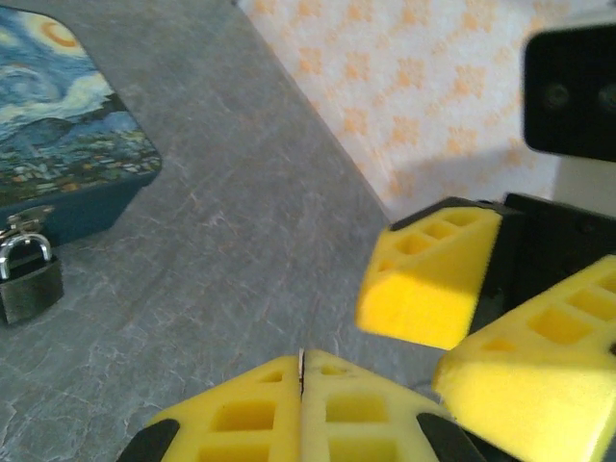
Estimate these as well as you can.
please estimate depth for the small dark padlock at x=28, y=280
0.202m
How far is the Starry Night tin at x=58, y=145 from me, looking through this camera?
0.201m
Please report the distance between the lens and the surface at x=31, y=236.
0.198m
is the surface at x=480, y=255 closer than 0.3m to the camera
True or false?
true
How far off is the surface at x=514, y=442 from whoever took this picture?
0.082m
